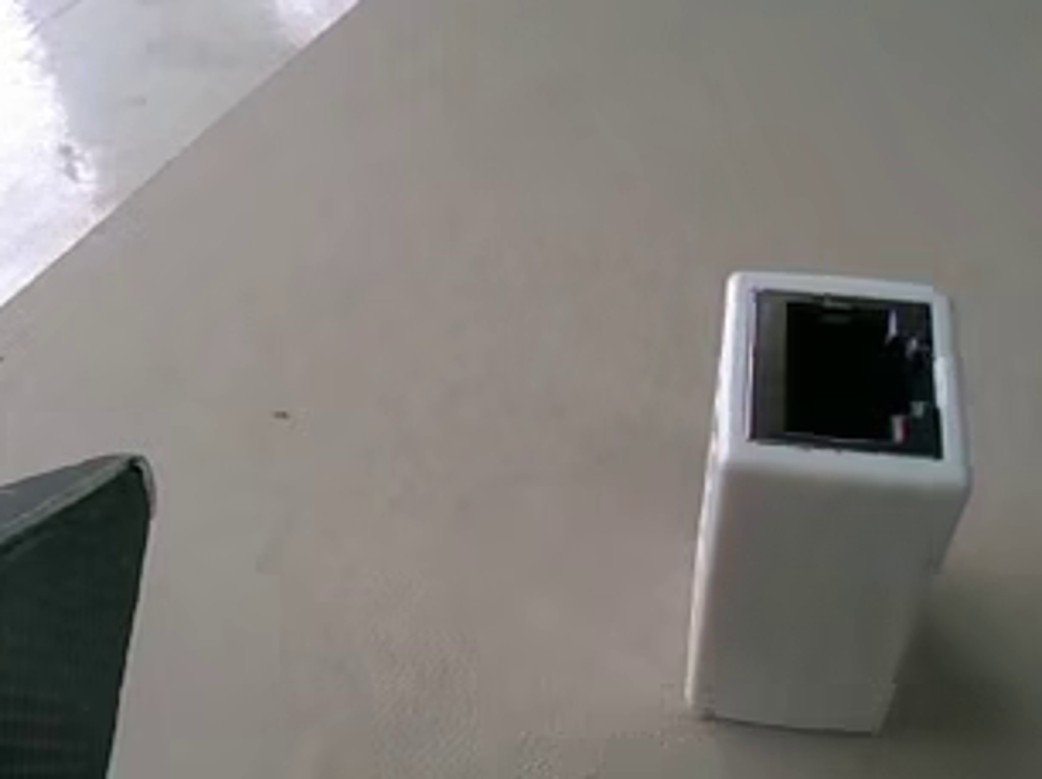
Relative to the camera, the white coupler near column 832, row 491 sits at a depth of 3.7 inches.
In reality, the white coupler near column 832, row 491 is 0.7 inches wide.
